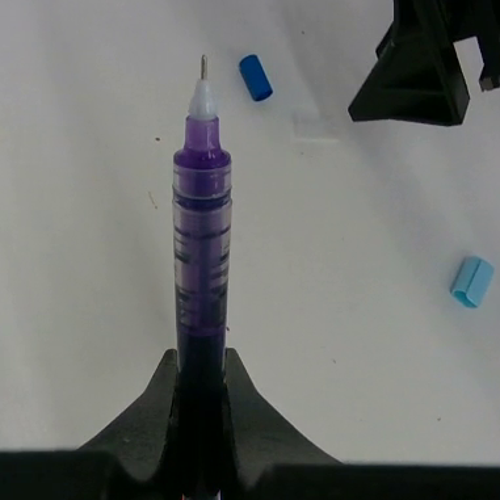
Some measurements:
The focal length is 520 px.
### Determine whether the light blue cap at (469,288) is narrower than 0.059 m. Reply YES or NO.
YES

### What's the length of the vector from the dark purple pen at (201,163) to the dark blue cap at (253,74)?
Somewhere around 33.5 cm.

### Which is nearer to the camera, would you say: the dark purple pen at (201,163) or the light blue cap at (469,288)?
I'd say the dark purple pen.

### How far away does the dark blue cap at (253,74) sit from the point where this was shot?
Looks like 38.0 cm.

